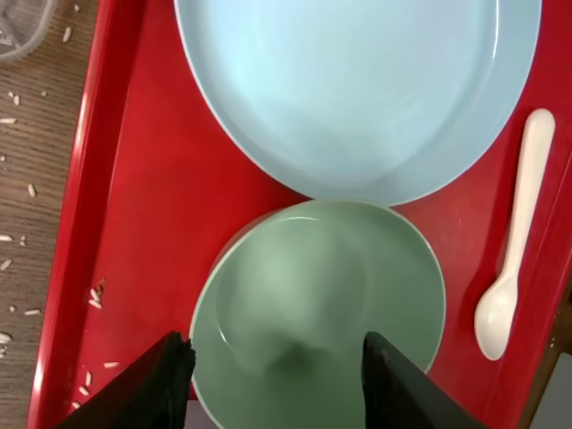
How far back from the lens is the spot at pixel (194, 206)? About 18.5 centimetres.
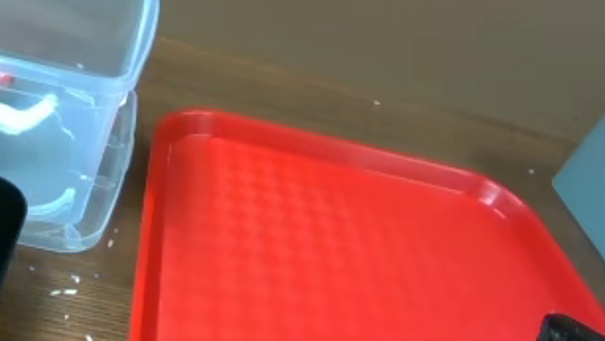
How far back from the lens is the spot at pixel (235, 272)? About 36.5 centimetres.
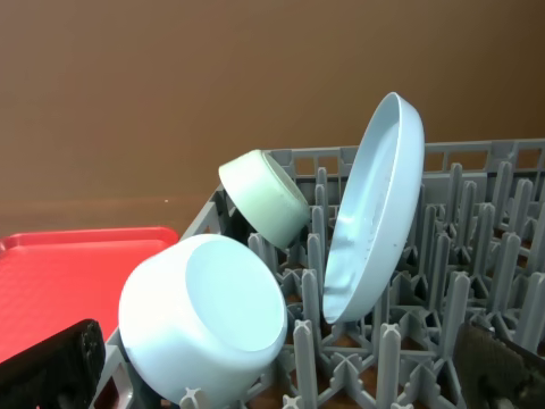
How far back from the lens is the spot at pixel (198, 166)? About 63.4 centimetres.
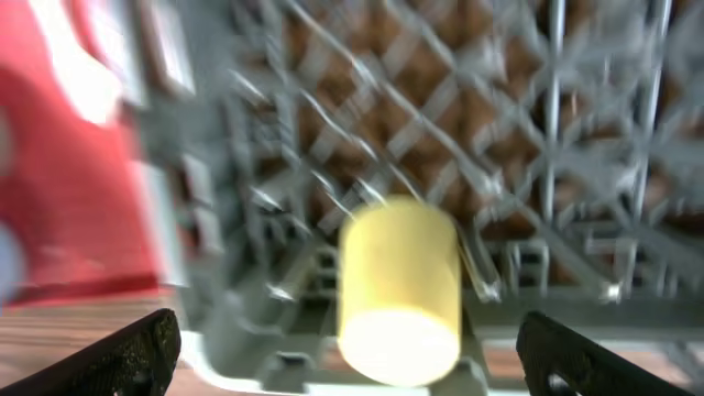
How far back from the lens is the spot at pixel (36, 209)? About 31.2 centimetres.
